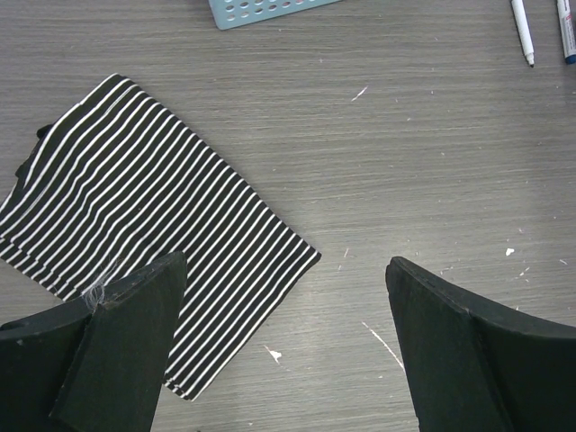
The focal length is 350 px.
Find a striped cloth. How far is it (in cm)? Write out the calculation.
Pixel: (121, 188)
Edge pixels: (38, 143), (254, 331)
Size in the image = √((254 − 38)² + (331 − 143)²) = 286 px
True size ≈ 27.3 cm
Depth = focal length × true size / size in the image = 350 × 27.3 / 286 = 33.4 cm
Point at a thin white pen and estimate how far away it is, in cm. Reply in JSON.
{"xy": [520, 24], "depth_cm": 39.9}
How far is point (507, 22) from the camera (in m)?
0.405
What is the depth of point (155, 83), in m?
0.368
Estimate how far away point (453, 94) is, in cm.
39.4
